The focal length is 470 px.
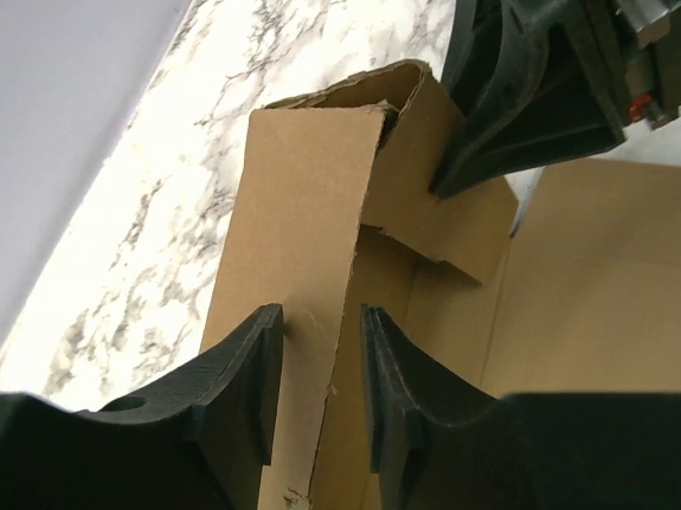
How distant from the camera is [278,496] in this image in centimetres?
14.2

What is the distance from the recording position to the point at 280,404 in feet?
0.48

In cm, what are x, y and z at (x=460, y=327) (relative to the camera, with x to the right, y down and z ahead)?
(8.1, 4.9, 31.4)

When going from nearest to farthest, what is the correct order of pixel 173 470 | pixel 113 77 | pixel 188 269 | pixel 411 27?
pixel 173 470 → pixel 411 27 → pixel 188 269 → pixel 113 77

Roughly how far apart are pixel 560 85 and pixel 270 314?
0.13 meters

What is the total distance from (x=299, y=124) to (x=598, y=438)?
14.5cm

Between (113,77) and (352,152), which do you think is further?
(113,77)

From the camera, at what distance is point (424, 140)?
179 millimetres

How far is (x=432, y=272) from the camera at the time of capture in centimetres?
32.8

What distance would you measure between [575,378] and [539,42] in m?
0.23

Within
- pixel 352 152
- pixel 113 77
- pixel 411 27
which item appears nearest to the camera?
pixel 352 152

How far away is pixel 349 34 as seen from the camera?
390 millimetres

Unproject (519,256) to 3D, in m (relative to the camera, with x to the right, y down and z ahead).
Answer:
(0.119, 0.001, 0.308)

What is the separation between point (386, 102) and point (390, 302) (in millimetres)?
169

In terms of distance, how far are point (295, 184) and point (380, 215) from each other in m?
0.05

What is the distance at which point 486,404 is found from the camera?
0.07m

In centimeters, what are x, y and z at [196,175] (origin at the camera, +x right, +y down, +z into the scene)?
(-13.3, -7.3, 42.7)

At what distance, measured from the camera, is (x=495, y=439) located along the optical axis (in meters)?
0.04

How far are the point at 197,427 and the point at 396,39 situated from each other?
1.211 feet

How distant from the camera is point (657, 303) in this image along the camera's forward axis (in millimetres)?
272

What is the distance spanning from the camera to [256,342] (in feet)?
0.37

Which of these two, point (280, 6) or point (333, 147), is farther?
point (280, 6)
